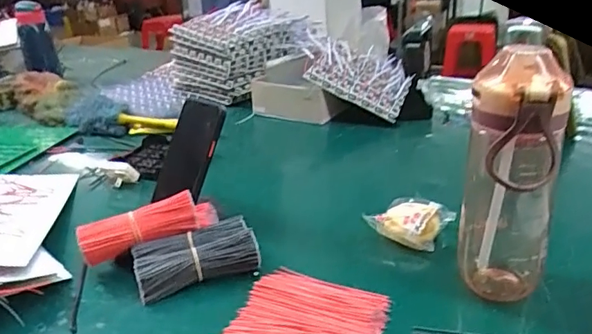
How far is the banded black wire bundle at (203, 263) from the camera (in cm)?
50.5
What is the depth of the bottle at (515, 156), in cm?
41.8
